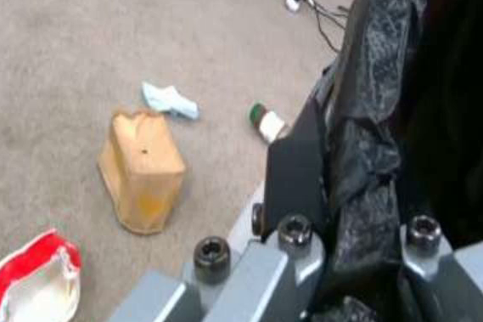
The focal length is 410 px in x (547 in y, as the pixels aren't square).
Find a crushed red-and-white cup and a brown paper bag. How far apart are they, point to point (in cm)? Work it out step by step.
Crushed red-and-white cup: at (6, 300), depth: about 44.6 cm
Brown paper bag: at (142, 170), depth: about 64.0 cm
Offset across the image: about 12.2 cm
Depth offset = 64.0 - 44.6 = 19.4 cm
Distance = sqrt(offset across the image^2 + depth offset^2) = sqrt(12.2^2 + 19.4^2) = 22.9 cm
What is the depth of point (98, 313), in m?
0.543
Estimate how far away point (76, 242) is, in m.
0.601
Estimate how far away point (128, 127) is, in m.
0.705
